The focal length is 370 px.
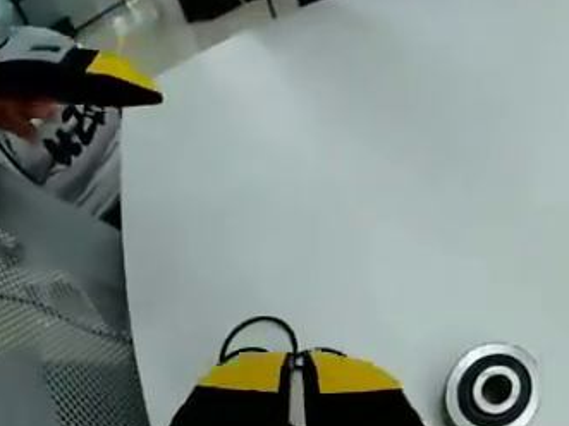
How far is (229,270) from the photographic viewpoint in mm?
220

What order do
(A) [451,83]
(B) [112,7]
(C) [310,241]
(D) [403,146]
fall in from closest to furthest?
(C) [310,241] < (D) [403,146] < (A) [451,83] < (B) [112,7]

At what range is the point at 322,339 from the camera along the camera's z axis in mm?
176

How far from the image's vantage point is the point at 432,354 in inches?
5.98

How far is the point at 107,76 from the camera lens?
0.555 feet

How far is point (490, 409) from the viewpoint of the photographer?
0.363ft

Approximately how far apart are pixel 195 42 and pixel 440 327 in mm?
2915

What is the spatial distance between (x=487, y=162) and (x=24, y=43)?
0.311 m

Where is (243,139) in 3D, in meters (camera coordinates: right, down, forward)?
(-0.036, -0.062, 0.305)

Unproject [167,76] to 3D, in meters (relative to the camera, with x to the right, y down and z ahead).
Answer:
(-0.168, -0.189, 0.469)

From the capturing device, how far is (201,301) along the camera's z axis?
21.2 centimetres

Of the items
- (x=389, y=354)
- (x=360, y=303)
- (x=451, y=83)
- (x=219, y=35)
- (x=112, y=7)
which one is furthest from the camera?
(x=112, y=7)

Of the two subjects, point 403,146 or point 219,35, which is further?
point 219,35

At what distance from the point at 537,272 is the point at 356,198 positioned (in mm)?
119

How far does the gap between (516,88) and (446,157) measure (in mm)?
108

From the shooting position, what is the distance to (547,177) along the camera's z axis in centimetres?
18.6

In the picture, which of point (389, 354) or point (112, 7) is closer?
point (389, 354)

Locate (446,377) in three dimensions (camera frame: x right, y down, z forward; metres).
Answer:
(0.072, 0.077, 0.143)

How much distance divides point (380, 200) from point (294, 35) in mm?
313

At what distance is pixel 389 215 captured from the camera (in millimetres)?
211

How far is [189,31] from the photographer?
2.880 meters

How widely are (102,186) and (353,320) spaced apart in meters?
0.584

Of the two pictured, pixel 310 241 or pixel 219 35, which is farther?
pixel 219 35
